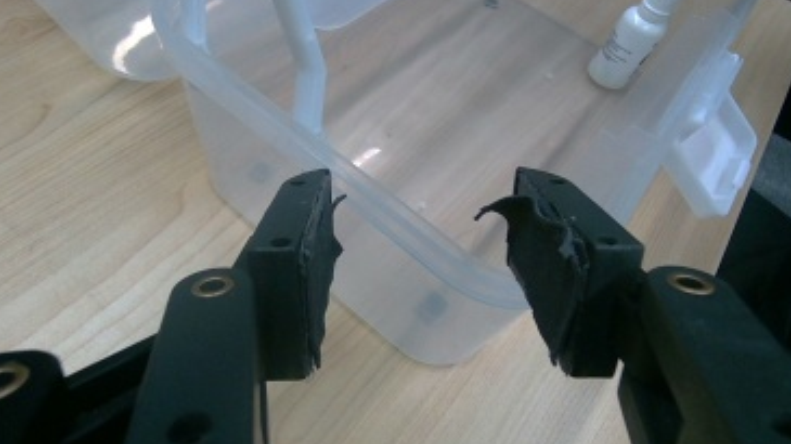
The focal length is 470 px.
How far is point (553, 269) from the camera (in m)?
0.088
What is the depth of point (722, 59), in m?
0.217
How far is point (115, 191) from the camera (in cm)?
24.2
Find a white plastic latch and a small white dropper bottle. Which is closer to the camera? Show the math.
White plastic latch: at (714, 154), depth ≈ 23.2 cm
Small white dropper bottle: at (633, 37), depth ≈ 31.6 cm
Compare the depths: 23.2 < 31.6
Closer to the camera: white plastic latch
